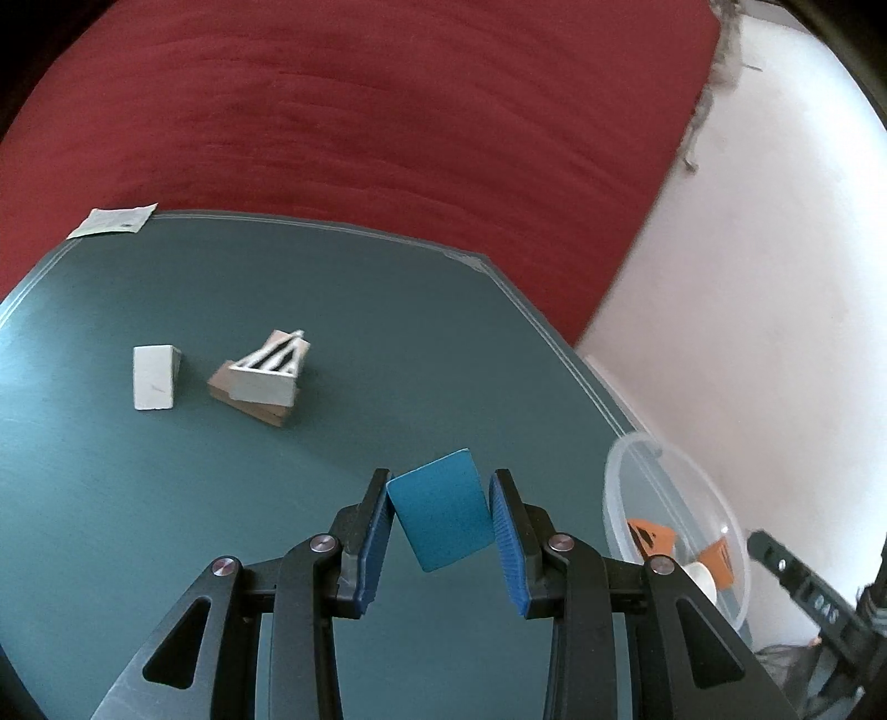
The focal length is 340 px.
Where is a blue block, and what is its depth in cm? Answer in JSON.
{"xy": [438, 501], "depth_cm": 10.4}
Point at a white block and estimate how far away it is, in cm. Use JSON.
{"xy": [155, 363], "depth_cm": 16.6}
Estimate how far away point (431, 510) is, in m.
0.10
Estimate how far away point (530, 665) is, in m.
0.14
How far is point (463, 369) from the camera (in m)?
0.32
